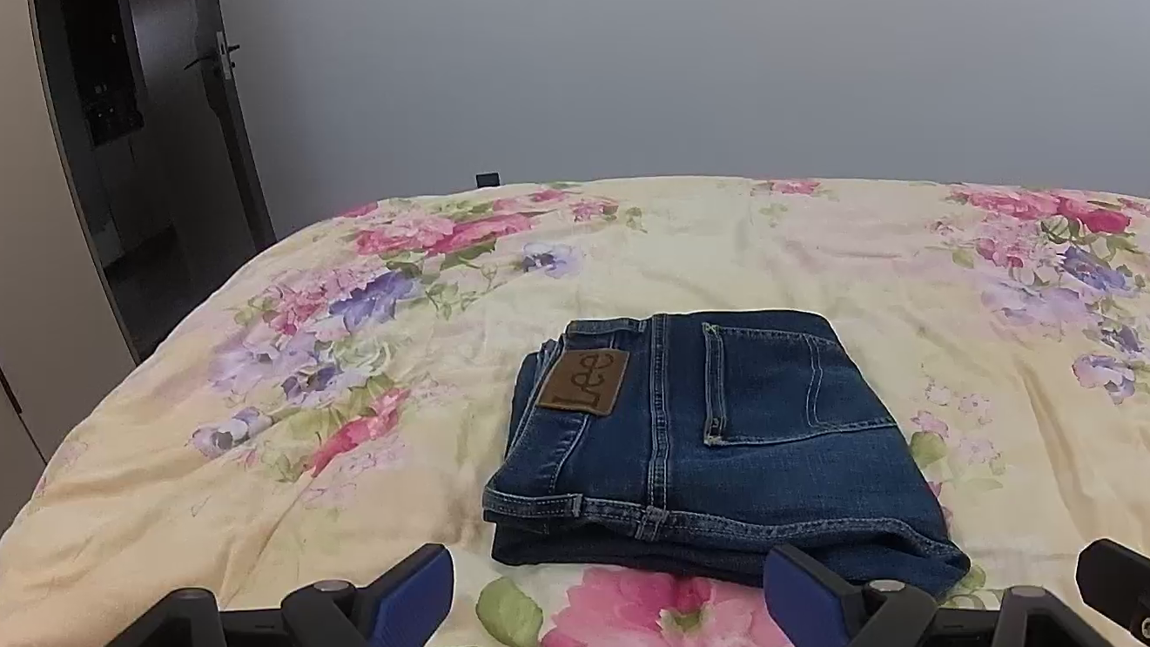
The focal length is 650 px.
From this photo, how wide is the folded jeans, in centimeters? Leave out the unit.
27.3

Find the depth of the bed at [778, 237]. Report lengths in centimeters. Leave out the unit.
73.0

